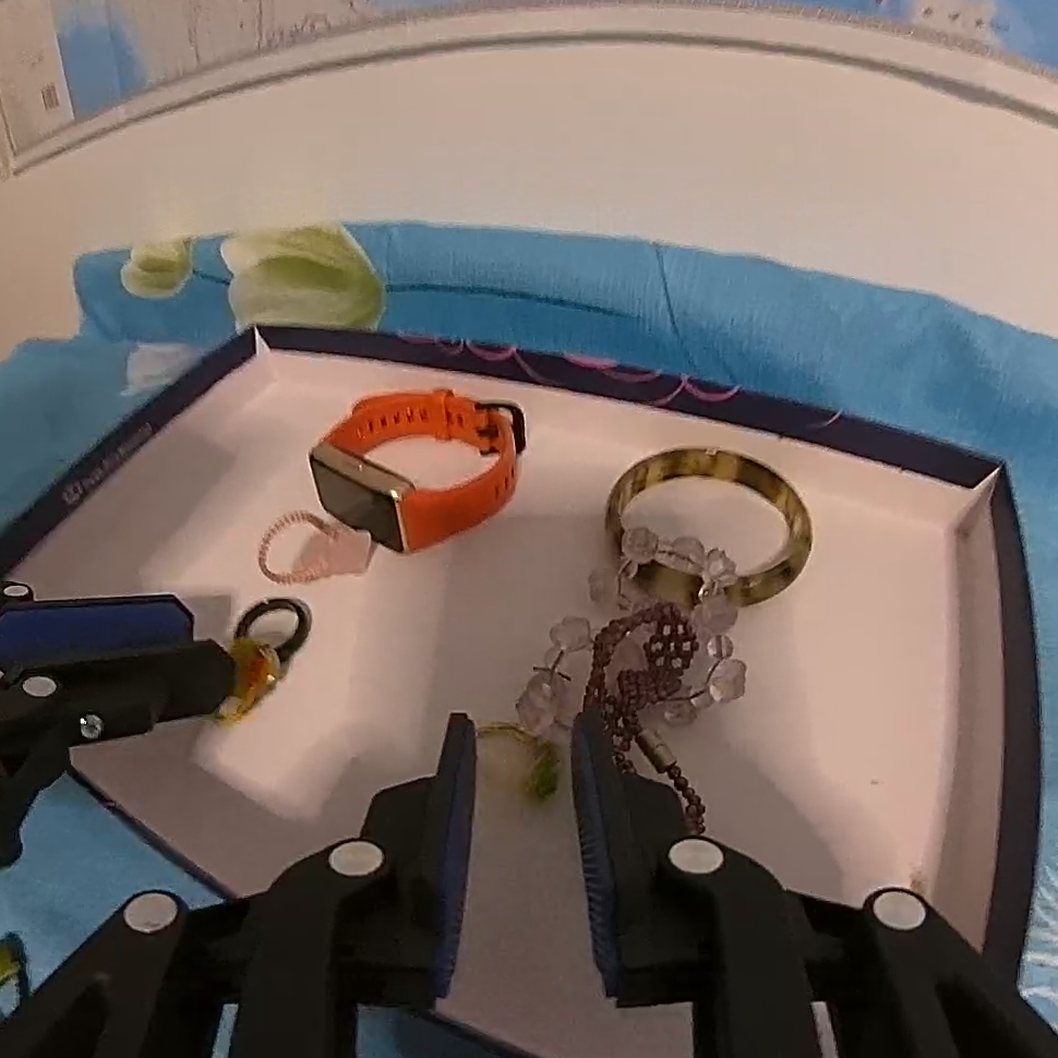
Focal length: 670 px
the orange watch seen at (367, 495) measured width (centimetres) = 6
